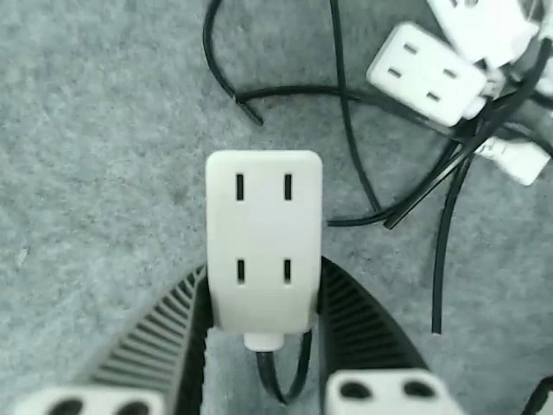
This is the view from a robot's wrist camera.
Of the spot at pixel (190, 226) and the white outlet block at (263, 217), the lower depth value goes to the white outlet block at (263, 217).
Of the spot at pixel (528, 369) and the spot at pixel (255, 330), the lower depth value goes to the spot at pixel (255, 330).
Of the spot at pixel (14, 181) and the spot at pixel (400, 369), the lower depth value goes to the spot at pixel (400, 369).
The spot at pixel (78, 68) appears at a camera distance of 194 mm.
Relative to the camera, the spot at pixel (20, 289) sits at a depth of 212 mm.
